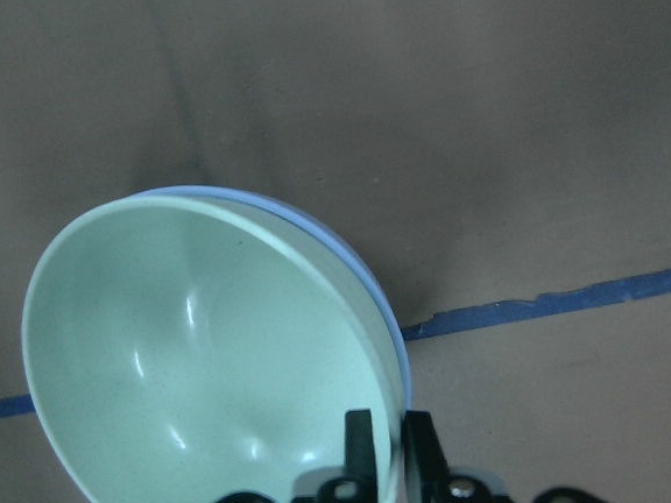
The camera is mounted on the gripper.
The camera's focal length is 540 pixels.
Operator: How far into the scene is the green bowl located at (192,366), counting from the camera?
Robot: 22.7 centimetres
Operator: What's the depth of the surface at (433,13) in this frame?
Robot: 19.4 centimetres
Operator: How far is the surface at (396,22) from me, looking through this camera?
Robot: 19.7 centimetres
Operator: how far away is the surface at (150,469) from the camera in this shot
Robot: 21.2 centimetres
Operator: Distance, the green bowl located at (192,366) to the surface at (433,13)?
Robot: 16.8 centimetres
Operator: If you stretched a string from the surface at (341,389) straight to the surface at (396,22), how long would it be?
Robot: 14.2 centimetres
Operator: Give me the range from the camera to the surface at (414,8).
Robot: 19.5 centimetres
